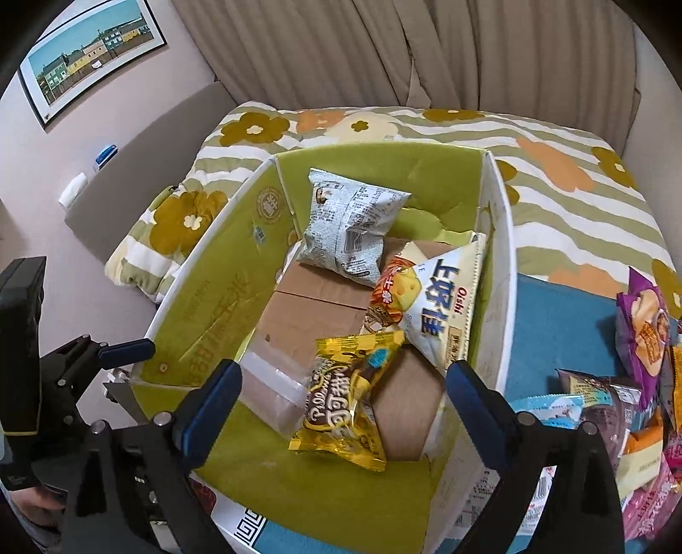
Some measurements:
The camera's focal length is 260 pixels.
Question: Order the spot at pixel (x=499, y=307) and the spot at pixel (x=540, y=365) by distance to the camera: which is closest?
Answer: the spot at pixel (x=499, y=307)

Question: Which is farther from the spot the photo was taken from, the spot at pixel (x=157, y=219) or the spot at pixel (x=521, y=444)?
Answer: the spot at pixel (x=157, y=219)

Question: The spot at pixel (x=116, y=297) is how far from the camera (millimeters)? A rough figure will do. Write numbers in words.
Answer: seven hundred twenty-one millimetres

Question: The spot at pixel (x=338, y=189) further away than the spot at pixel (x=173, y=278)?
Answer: no

